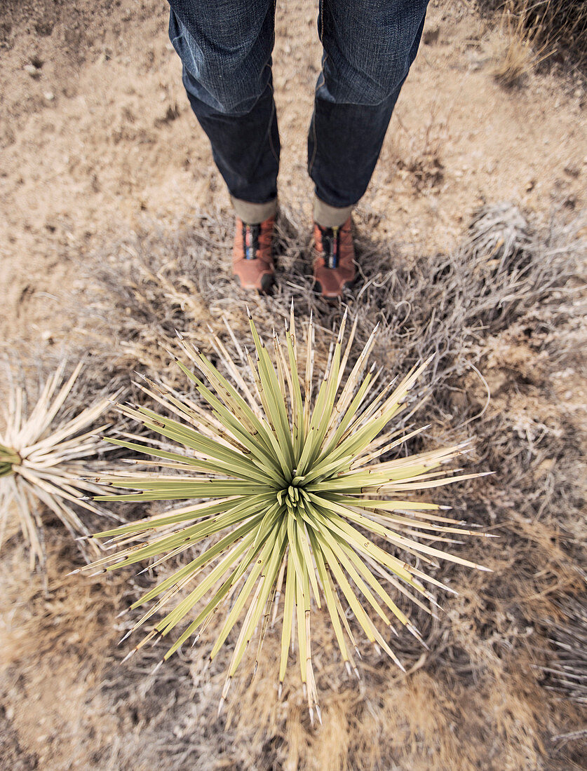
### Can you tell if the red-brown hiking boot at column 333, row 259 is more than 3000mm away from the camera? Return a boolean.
false

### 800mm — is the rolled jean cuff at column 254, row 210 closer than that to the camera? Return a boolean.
false

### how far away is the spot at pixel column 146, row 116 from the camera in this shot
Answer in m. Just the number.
1.526

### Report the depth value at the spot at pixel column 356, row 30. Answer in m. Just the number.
0.803

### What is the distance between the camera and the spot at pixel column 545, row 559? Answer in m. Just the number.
1.169

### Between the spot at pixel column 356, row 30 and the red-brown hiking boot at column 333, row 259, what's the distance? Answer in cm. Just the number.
53.5

